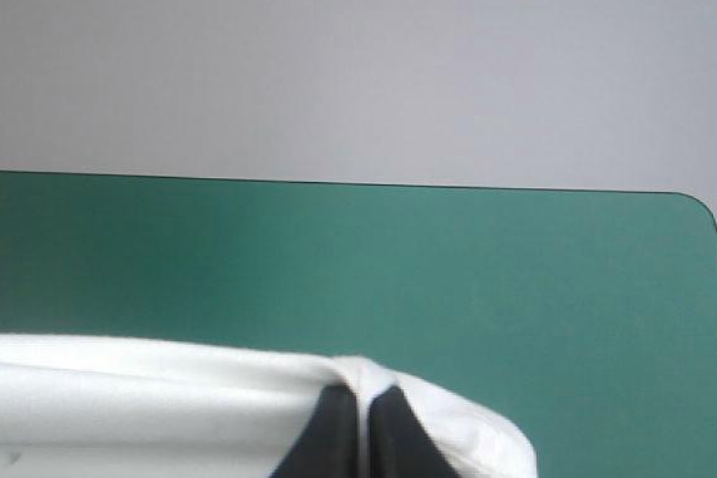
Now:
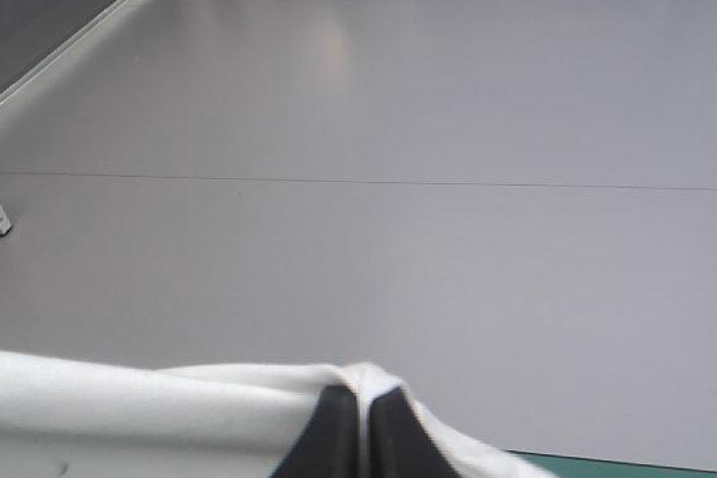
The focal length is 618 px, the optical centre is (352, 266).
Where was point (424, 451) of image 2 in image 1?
on the gripper
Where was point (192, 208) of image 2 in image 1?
out of view
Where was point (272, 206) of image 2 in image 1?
out of view
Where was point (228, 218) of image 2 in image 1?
out of view
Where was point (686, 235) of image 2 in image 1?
out of view
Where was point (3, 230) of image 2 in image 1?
out of view
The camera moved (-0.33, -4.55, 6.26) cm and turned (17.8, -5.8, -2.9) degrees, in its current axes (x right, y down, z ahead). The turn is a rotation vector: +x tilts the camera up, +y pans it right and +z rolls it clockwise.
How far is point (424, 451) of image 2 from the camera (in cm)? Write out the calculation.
Match in image 1: it moves with the camera, so can't triangulate
Depth ≈ 9.2 cm
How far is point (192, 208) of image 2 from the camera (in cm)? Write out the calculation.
Match in image 1: out of view, so can't triangulate
Depth ≈ 70.2 cm
